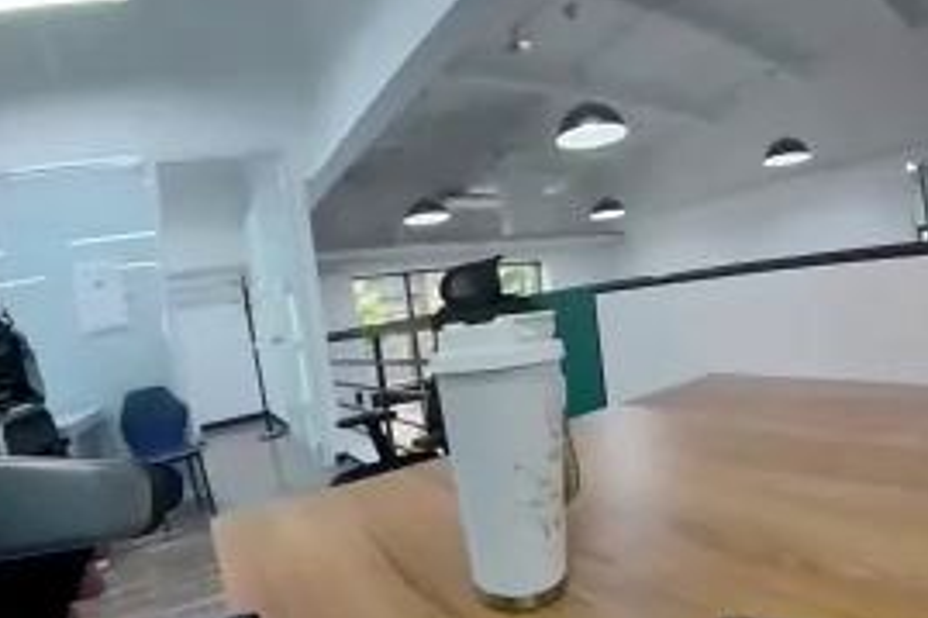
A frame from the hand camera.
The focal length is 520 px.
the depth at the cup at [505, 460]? 33.2 cm
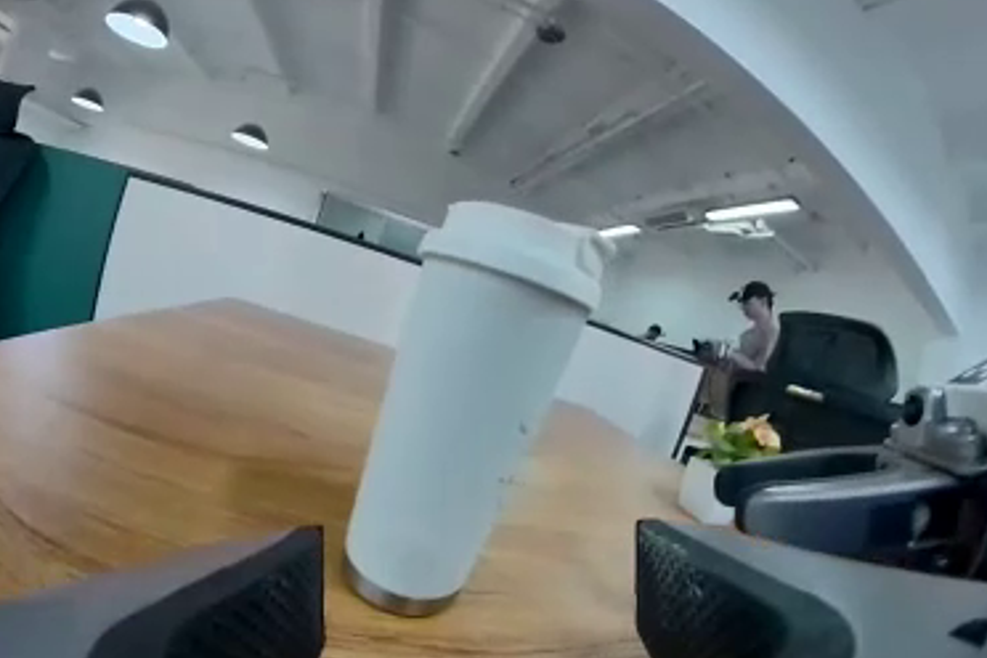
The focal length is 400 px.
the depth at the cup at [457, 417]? 17.0 cm
